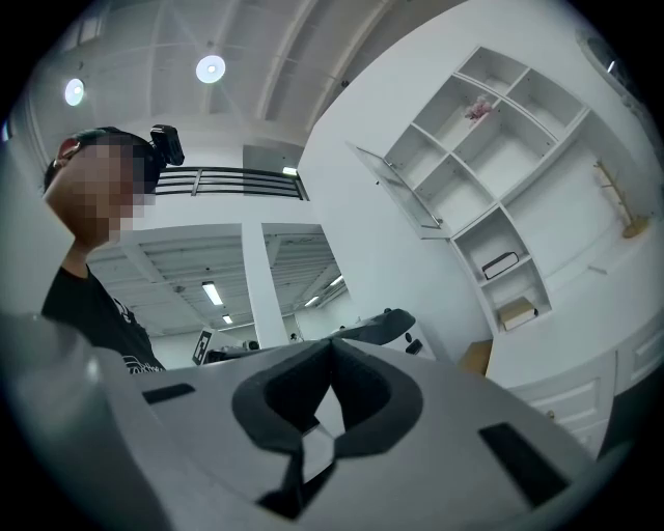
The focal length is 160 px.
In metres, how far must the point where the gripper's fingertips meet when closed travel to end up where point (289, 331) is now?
7.015

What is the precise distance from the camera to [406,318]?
2.679 feet

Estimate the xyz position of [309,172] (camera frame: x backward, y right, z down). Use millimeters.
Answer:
(-2223, -325, -1401)

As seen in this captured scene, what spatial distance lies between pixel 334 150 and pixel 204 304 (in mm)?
4441

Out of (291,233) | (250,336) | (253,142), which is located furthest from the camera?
(250,336)

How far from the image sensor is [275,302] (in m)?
1.317

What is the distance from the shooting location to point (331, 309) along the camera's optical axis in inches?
241.50

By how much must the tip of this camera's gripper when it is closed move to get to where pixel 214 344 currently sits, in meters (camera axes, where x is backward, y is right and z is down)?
(-0.066, -0.153, 0.060)

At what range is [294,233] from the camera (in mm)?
2073

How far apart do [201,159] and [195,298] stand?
298.1cm

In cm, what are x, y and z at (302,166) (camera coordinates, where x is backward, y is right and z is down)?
(-241.9, -48.4, -165.6)

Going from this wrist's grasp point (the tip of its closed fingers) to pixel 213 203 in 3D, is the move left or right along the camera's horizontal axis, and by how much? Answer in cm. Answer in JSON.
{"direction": "left", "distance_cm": 132.3}

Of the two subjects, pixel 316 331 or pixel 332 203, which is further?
pixel 316 331

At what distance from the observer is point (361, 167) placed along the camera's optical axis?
4.494 ft

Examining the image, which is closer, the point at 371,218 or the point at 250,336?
the point at 371,218

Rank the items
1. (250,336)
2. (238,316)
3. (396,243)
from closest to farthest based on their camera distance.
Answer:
(396,243)
(238,316)
(250,336)

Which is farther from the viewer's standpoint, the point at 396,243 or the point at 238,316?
the point at 238,316

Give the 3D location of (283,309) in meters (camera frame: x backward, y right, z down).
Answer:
(-6.123, -1.919, 1.909)

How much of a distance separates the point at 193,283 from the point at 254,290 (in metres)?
2.371

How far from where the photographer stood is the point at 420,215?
0.587 metres

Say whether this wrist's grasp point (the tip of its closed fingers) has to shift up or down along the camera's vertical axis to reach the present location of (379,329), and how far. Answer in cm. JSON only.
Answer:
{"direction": "down", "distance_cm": 28.3}

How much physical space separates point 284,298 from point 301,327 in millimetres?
1848

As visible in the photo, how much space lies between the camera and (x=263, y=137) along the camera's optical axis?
2763mm

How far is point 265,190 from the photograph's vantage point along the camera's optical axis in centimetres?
232.0

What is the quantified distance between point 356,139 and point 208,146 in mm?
3199

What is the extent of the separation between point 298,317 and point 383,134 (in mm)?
6575

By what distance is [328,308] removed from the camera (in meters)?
6.339
